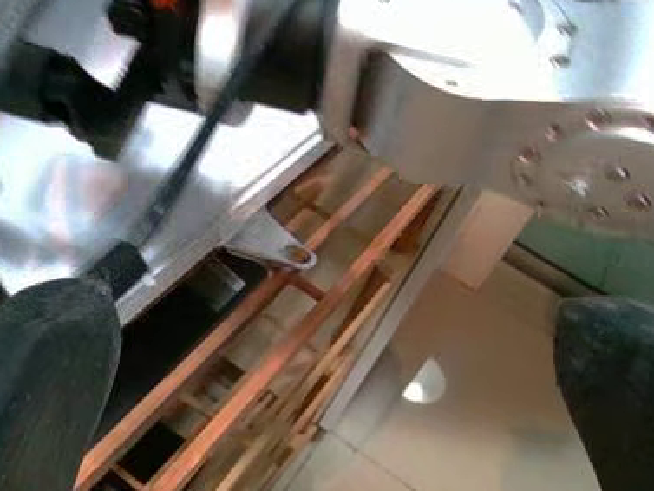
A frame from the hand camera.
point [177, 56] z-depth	7.9 in
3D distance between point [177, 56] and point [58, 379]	5.7 in
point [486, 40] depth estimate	7.3 in
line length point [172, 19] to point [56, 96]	1.6 in
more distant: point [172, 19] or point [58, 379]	point [172, 19]
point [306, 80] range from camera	8.0 in
